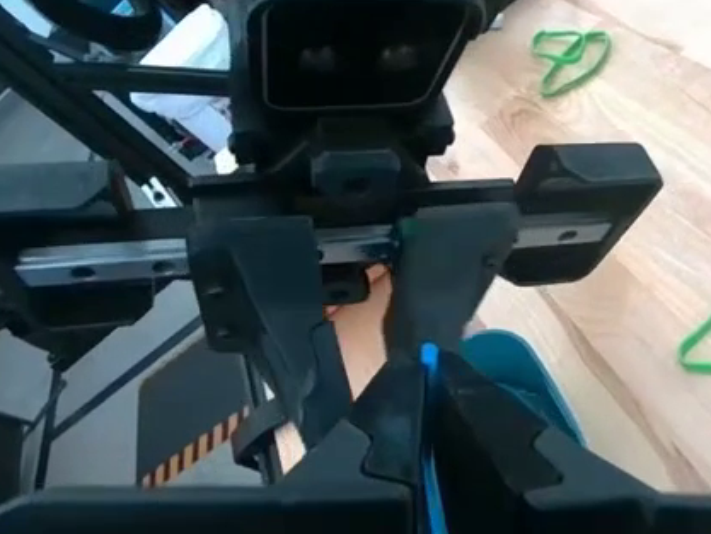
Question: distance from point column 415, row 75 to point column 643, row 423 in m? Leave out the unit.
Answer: 0.240

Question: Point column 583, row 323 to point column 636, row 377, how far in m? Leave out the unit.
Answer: 0.047

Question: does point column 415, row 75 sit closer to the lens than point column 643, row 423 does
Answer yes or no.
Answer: yes

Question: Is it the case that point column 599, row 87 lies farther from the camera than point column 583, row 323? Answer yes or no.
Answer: yes

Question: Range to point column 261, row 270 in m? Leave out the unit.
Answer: 0.132

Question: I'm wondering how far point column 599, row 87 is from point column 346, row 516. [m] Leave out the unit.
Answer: 0.472

